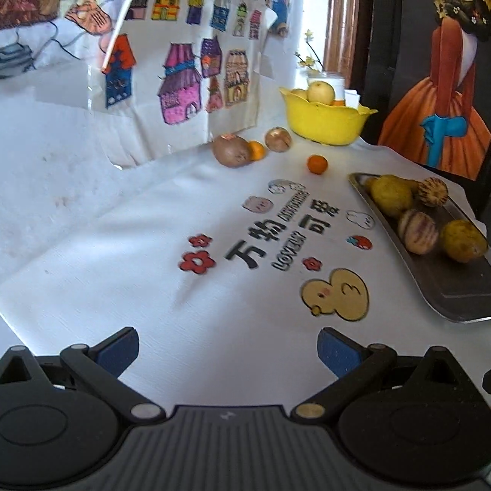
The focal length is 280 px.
Pushing the striped round fruit seen at x=417, y=230 to the yellow bowl seen at x=329, y=125 moves it, in depth from the camera, farther
The horizontal direction the white cloth seen at x=228, y=334 must move in the image to reach the yellow bowl seen at x=329, y=125 is right.
the depth move for the white cloth seen at x=228, y=334 to reach the yellow bowl seen at x=329, y=125, relative to the camera, is farther
Since the yellow bowl seen at x=329, y=125 won't move, the metal tray seen at x=465, y=294 must go to the left in the image to meet it.
Horizontally in the image, the brown kiwi seen at x=230, y=148 is, relative to the striped round fruit seen at x=417, y=230, to the left.
